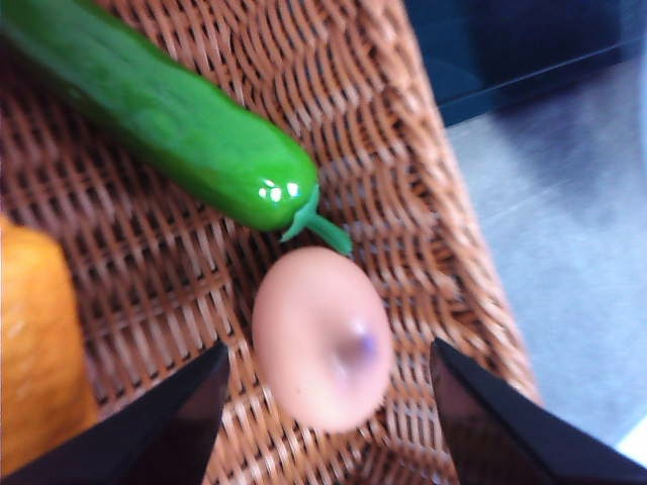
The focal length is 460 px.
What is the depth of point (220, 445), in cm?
15.8
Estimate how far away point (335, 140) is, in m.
0.155
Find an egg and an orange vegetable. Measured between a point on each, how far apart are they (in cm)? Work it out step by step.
Egg: at (321, 338), depth ≈ 13.3 cm
Orange vegetable: at (35, 345), depth ≈ 10.1 cm
Difference in the image plane ≈ 6.2 cm
Depth difference = 13.3 − 10.1 = 3.2 cm
Straight-line distance = √(difference in the image plane² + depth difference²) = √(6.2² + 3.2²) = 7.0 cm
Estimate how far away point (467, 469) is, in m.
0.100
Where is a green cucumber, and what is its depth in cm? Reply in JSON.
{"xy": [167, 112], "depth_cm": 12.9}
